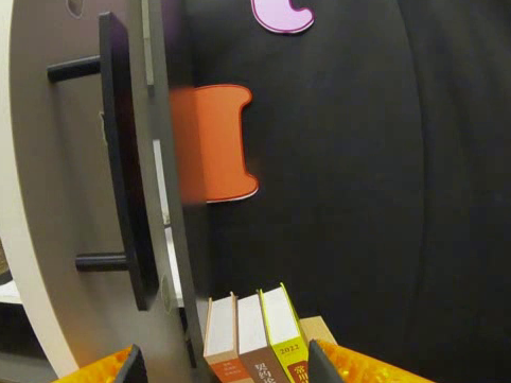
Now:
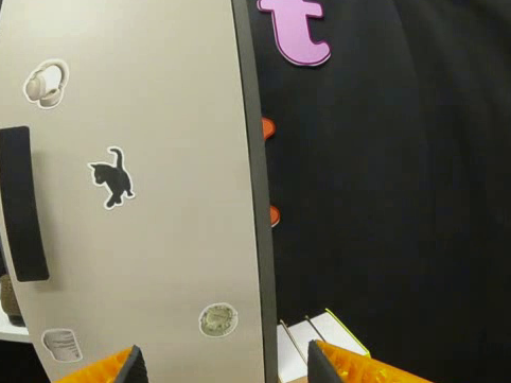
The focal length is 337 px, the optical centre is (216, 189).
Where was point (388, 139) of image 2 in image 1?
[376, 109]
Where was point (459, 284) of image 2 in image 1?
[450, 266]
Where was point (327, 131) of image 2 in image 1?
[307, 100]
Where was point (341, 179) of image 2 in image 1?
[323, 150]
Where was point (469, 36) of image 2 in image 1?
[463, 2]
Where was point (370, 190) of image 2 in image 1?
[354, 162]
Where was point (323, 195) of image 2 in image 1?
[303, 166]
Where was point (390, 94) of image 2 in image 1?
[379, 63]
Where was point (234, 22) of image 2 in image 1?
[149, 0]
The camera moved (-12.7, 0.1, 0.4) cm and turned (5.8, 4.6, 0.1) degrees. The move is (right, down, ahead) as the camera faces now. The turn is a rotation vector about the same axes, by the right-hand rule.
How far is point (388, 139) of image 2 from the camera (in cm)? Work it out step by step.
Match in image 1: (376, 109)
Lens distortion: too large to triangulate
Depth ≈ 86.3 cm
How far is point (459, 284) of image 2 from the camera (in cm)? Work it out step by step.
Match in image 1: (450, 266)
Lens distortion: too large to triangulate
Depth ≈ 78.0 cm
